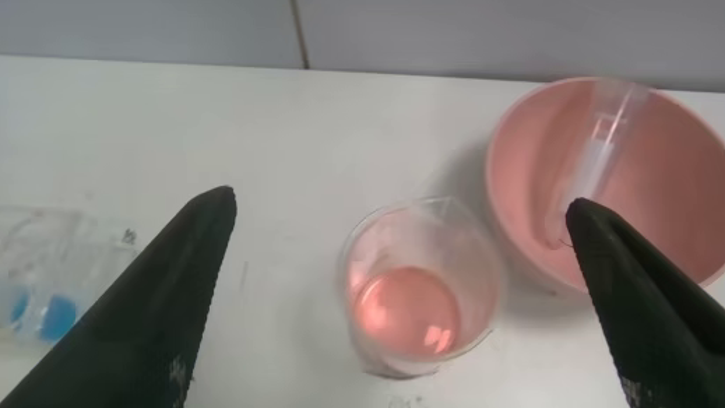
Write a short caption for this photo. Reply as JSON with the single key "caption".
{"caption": "Gripper fingers above a white table with clear containers and a bowl"}
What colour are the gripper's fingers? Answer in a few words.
Black or very dark
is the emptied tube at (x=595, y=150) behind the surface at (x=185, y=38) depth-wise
no
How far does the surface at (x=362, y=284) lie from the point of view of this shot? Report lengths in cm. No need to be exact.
32 centimetres
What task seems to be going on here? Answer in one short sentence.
A gripper seems to be handling clear labware on a table.
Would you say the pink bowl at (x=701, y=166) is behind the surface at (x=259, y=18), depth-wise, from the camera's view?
no
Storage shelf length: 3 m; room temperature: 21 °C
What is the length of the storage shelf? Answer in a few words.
3 m
